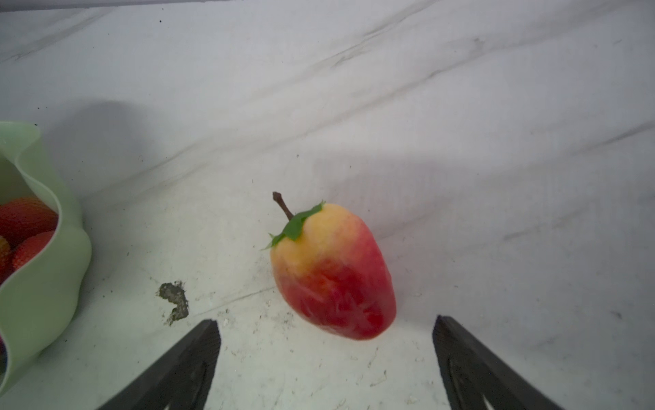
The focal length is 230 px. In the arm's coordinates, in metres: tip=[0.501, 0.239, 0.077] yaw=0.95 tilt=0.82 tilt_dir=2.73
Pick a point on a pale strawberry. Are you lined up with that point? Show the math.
Pale strawberry: pixel (333, 273)
Spot straight below the gripper: (328, 322)
Gap right in the image ≈ 0.005 m
Gap up in the image ≈ 0.021 m
Image right, in the arm's axes = (cos(yaw), sin(yaw)) = (cos(0.95), sin(0.95)) = (0.582, 0.813)
Image up, in the arm's axes = (-sin(yaw), cos(yaw)) = (-0.813, 0.582)
Move = gap right × image right + gap up × image up = 0.005 × (0.582, 0.813) + 0.021 × (-0.813, 0.582) = (-0.014, 0.016) m
Target = tip + move = (0.501, 0.239) + (-0.014, 0.016) = (0.487, 0.255) m
Distance to move = √((-0.014)² + 0.016²) = 0.021 m
Lined up (within 0.02 m)? 0.021 ≥ 0.02, so no
